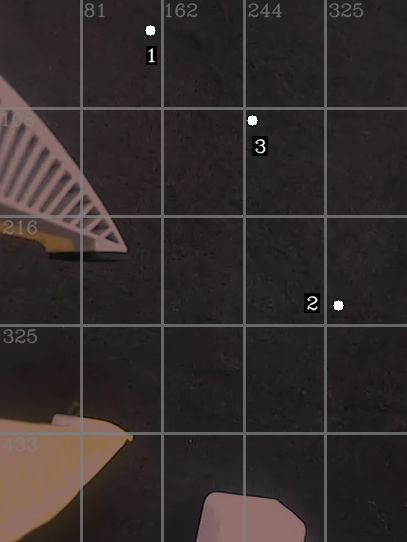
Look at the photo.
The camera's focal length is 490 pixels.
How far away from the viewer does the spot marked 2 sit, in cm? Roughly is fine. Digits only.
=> 20
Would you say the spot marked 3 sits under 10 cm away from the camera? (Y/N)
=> N
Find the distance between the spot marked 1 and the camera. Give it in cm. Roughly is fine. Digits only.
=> 20
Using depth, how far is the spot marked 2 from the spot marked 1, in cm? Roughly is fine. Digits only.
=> 13
